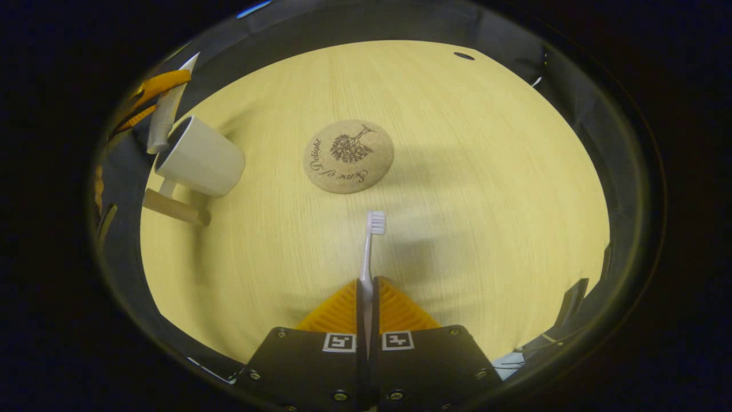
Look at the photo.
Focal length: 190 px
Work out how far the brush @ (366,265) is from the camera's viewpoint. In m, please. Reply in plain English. I'd say 0.145 meters.
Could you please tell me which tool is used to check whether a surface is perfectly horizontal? A spirit level
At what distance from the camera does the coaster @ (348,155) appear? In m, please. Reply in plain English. Approximately 0.176 meters.
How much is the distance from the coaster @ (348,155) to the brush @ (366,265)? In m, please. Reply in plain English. ~0.119 meters
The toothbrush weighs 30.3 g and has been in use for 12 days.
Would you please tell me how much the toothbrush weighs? 30.3 g
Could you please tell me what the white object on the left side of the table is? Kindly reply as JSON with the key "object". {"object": "mug"}
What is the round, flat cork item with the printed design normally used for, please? Resting drinks on to protect the table
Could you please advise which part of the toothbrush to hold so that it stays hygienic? The handle, not the bristles
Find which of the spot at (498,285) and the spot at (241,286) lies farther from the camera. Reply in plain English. It would be the spot at (241,286).
